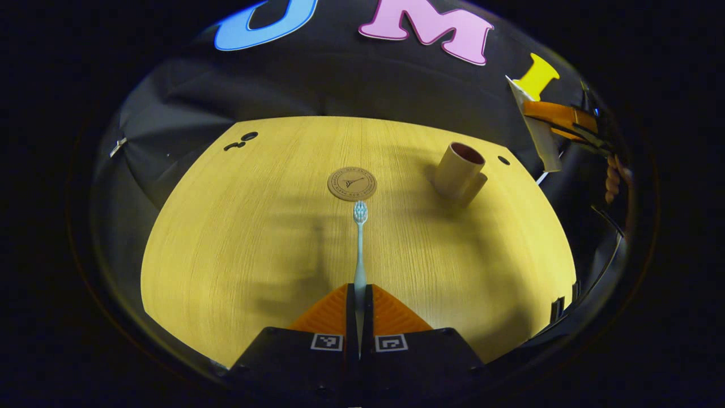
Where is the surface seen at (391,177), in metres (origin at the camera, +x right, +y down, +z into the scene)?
(0.058, -0.070, 0.353)

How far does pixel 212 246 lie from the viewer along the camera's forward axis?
209 millimetres

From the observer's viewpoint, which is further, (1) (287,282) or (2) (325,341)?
(1) (287,282)

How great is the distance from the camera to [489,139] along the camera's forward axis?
53.7 cm

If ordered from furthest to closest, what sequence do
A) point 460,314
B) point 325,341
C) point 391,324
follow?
point 460,314
point 391,324
point 325,341

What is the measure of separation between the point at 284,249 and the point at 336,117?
0.491m

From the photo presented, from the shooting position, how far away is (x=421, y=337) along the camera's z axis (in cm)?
6.2

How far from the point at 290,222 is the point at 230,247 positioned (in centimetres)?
10.8

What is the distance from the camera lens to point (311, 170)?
0.343 metres

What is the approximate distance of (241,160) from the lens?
343 millimetres

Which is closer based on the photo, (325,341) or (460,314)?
(325,341)

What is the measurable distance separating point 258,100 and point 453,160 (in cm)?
54.6

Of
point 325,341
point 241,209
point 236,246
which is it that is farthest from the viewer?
point 241,209

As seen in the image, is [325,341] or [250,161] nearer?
[325,341]

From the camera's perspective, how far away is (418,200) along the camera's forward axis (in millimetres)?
320

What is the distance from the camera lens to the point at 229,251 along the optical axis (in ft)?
0.695

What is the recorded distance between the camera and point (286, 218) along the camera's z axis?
0.871 feet

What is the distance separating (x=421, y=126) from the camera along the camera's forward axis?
541mm

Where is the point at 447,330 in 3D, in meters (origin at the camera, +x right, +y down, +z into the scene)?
(0.043, 0.070, 0.064)

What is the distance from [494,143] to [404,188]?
1.868 ft

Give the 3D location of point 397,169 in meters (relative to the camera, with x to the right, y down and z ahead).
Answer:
(0.075, -0.092, 0.372)

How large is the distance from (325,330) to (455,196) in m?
0.335

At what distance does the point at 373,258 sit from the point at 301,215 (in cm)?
13.3
